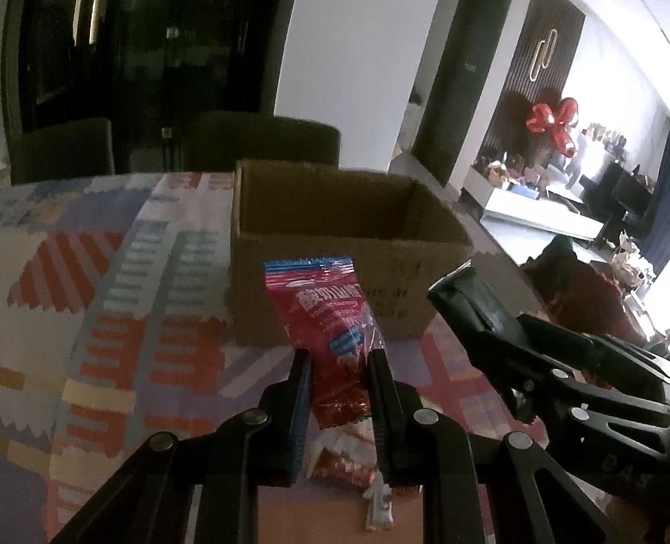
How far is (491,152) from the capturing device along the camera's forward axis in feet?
7.588

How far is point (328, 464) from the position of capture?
0.770ft

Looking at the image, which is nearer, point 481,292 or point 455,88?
point 481,292

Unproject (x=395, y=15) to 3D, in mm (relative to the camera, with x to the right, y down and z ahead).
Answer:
(251, -1101, 982)

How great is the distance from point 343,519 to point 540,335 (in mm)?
218

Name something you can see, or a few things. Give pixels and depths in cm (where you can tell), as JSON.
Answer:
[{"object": "open cardboard box", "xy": [343, 248]}, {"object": "green packet", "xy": [470, 294], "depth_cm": 14.6}, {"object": "patterned tablecloth", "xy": [64, 289]}]

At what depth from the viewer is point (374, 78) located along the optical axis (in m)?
1.186

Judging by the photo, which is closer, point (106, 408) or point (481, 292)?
point (481, 292)

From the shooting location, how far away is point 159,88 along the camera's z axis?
109.8 centimetres

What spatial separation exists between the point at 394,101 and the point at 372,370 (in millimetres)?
1458

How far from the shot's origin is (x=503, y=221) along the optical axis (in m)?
2.540

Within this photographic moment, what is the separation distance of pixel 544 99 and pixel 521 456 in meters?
2.987

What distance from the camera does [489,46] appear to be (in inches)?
80.44

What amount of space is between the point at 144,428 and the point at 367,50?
1.433 meters

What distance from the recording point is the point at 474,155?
93.33 inches

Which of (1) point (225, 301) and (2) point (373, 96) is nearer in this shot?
(1) point (225, 301)

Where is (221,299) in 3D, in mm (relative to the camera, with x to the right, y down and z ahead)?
(-142, 34, 370)

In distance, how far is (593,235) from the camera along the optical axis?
2.653 metres
